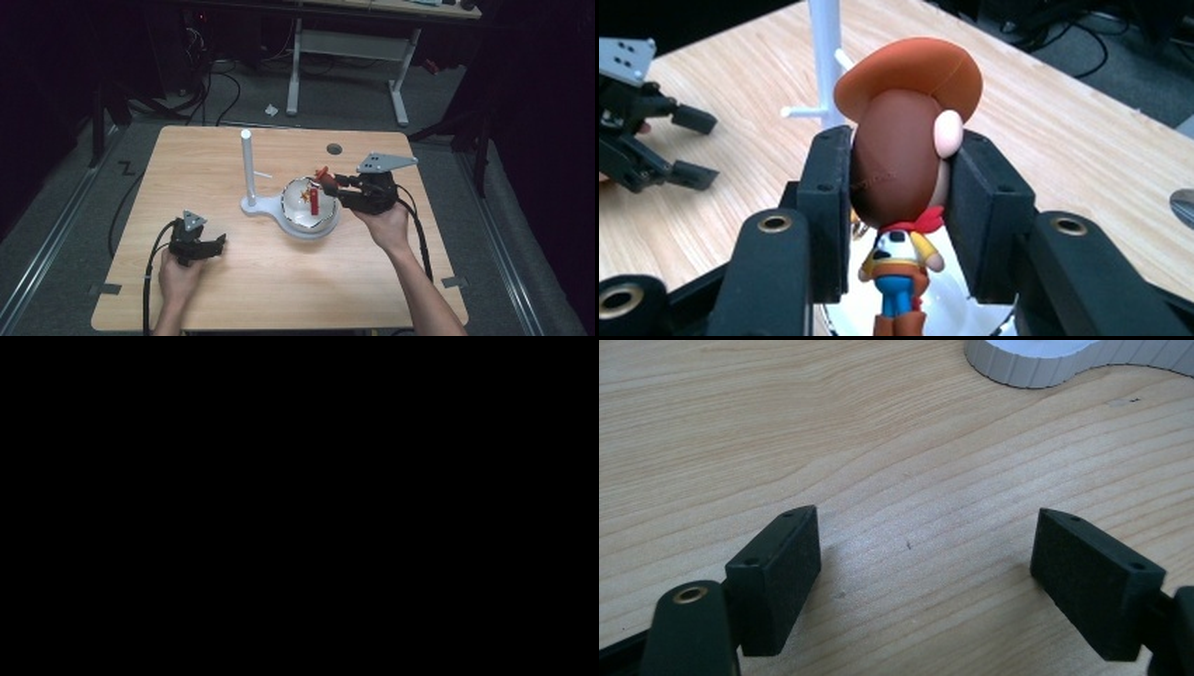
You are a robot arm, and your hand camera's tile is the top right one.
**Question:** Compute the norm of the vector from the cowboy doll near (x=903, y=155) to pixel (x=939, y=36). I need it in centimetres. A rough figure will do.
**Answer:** About 47 centimeters.

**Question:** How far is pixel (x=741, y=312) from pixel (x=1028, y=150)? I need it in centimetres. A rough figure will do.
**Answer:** About 39 centimeters apart.

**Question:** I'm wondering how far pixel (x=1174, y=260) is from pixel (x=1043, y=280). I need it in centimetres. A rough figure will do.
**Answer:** It comes to 34 centimeters.

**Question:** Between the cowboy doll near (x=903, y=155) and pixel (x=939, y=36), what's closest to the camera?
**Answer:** The cowboy doll near (x=903, y=155) sits closer.

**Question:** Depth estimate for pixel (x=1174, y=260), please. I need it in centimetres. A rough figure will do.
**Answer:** Roughly 34 centimeters.

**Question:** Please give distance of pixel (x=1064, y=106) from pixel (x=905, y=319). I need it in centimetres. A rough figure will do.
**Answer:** roughly 41 centimeters

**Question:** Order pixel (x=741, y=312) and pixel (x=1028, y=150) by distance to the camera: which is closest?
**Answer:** Going with pixel (x=741, y=312).

